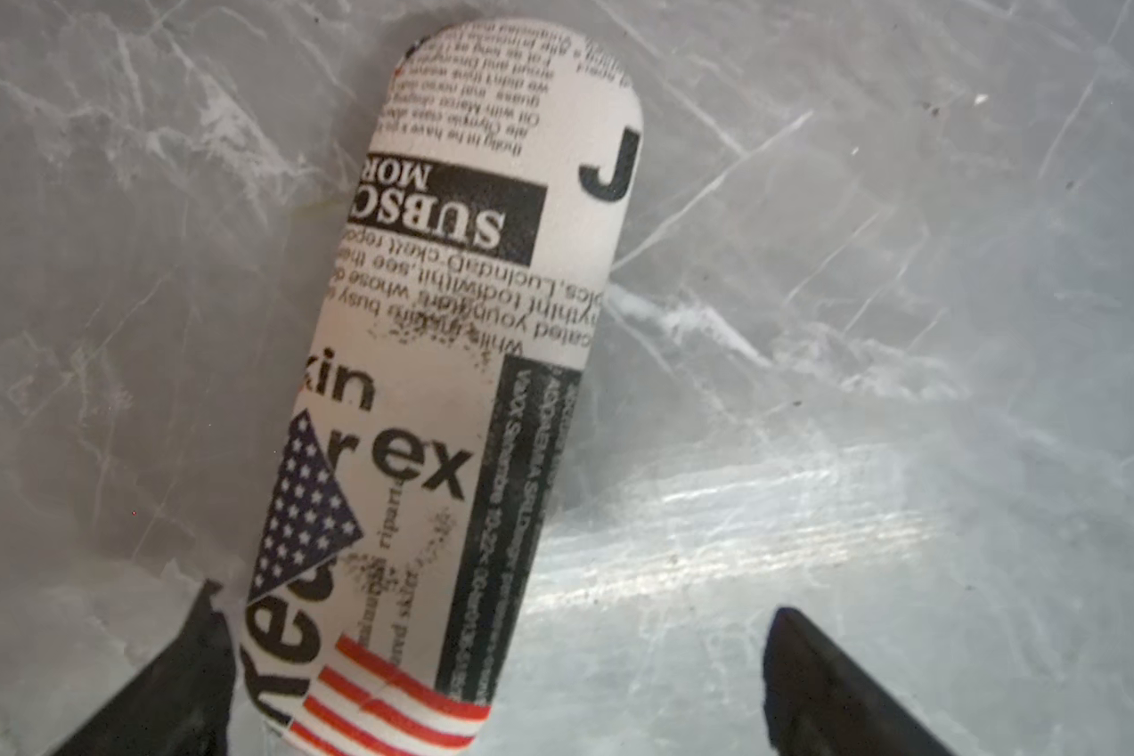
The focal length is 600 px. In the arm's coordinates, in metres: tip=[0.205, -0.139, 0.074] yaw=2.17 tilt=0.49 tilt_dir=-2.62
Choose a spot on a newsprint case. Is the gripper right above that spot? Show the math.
Newsprint case: pixel (454, 382)
Where the gripper would land: (501, 573)
Offset right in the picture: about -0.010 m
Offset up in the picture: about 0.036 m
Picture right, in the arm's axes = (cos(yaw), sin(yaw)) = (cos(2.17), sin(2.17)) = (-0.564, 0.826)
Picture up, in the arm's axes = (-sin(yaw), cos(yaw)) = (-0.826, -0.564)
Move = offset right * picture right + offset up * picture up = -0.010 * (-0.564, 0.826) + 0.036 * (-0.826, -0.564) = (-0.024, -0.029) m
New position = tip + move = (0.205, -0.139) + (-0.024, -0.029) = (0.181, -0.168) m
Length of the move = sqrt((-0.024)^2 + (-0.029)^2) = 0.038 m
Lined up (within 0.02 m)? 0.038 >= 0.02, so no
